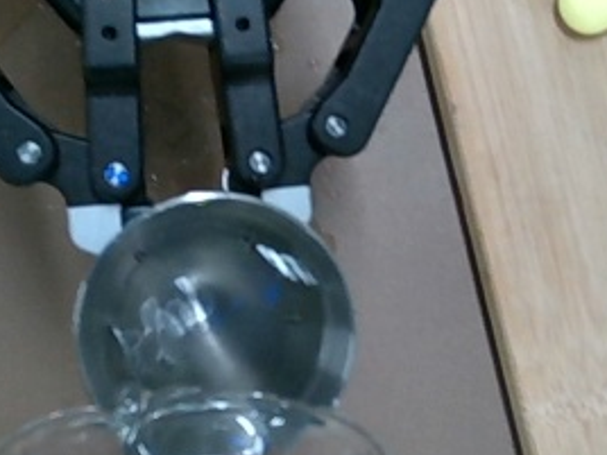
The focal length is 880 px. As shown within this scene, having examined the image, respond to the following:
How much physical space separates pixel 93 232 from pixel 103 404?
0.122 feet

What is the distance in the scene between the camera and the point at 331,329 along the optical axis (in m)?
0.172

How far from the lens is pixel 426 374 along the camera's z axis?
0.320m

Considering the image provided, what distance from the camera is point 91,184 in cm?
18.4

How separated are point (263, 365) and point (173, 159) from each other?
0.542 feet

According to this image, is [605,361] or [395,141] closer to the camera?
[605,361]

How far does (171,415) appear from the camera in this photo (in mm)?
158

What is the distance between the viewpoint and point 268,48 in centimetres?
18.2

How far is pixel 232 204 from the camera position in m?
0.167

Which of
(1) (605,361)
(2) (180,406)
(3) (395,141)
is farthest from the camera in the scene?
(3) (395,141)

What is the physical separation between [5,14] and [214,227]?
0.201 metres

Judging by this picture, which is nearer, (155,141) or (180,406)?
(180,406)

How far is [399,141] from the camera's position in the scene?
325 millimetres

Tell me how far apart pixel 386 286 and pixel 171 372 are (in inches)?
6.37

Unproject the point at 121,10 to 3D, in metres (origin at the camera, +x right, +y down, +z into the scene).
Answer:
(-0.037, -0.045, 0.178)

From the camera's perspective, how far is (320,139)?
18.7 centimetres

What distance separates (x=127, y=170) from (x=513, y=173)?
165mm

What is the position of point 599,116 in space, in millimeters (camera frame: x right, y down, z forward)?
(103, -39, 308)

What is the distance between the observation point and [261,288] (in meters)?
0.170

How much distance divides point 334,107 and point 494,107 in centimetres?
13.6

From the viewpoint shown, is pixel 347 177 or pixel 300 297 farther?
pixel 347 177

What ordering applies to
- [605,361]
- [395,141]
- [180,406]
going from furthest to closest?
[395,141] → [605,361] → [180,406]

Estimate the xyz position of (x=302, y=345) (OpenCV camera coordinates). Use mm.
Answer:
(0, 23, 172)
